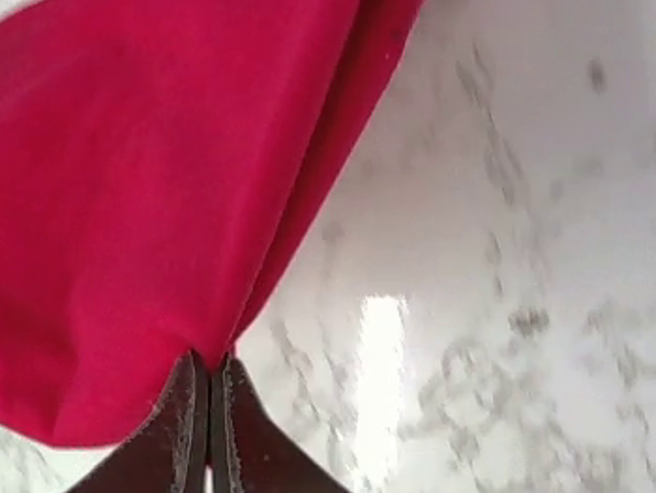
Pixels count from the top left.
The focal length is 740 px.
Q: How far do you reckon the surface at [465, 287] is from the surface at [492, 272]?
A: About 11 millimeters, straight-line.
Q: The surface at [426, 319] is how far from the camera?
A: 281 millimeters, roughly.
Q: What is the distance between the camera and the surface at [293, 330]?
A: Estimated at 306 millimeters.
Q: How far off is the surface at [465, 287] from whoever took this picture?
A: The camera is 274 millimeters from the surface at [465, 287].
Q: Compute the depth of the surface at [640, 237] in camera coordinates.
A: It's roughly 249 millimeters from the lens.
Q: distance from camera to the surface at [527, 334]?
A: Looks like 267 millimeters.
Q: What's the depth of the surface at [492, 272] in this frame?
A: The depth is 270 millimeters.
